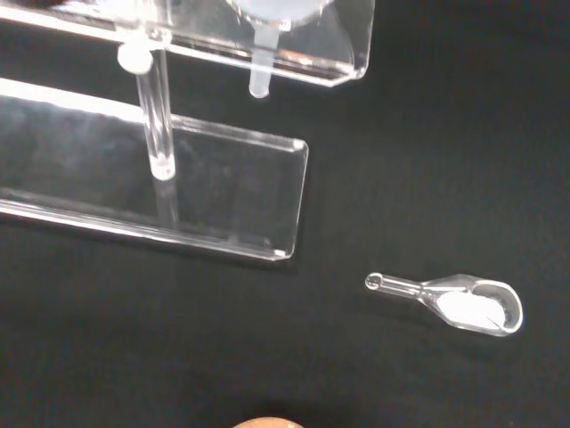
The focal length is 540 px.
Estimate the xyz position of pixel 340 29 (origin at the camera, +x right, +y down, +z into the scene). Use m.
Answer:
(0.021, -0.075, 0.221)

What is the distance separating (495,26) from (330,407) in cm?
37.2

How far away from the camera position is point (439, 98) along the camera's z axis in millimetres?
456

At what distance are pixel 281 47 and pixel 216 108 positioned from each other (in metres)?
0.21

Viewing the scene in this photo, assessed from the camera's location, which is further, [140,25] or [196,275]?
[196,275]

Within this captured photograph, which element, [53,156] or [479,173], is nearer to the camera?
[53,156]

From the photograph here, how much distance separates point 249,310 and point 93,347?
0.10 metres

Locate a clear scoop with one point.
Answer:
(454, 301)

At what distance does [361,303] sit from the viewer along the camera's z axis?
0.37 meters

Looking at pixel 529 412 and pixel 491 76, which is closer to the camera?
pixel 529 412

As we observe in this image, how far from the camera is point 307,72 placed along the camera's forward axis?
216 mm

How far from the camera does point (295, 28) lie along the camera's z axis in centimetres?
21.7

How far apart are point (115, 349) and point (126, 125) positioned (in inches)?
6.36

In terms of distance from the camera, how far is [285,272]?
0.37m

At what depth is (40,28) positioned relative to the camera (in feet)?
1.39

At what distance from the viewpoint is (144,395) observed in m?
0.32

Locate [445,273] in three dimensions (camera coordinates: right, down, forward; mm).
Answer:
(112, 42, 388)

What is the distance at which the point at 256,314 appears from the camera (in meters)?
0.35
